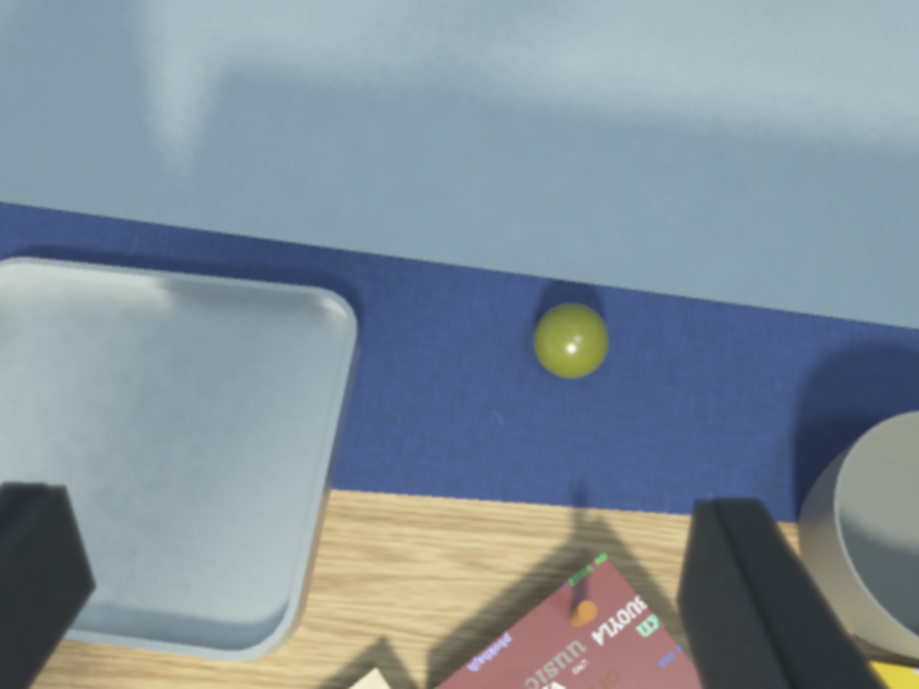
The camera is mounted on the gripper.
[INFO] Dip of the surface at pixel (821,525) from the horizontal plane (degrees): 87
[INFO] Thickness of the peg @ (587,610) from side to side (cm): 1
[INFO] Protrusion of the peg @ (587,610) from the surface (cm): 4
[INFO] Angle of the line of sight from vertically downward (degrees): 25
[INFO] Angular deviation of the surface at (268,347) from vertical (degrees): 90
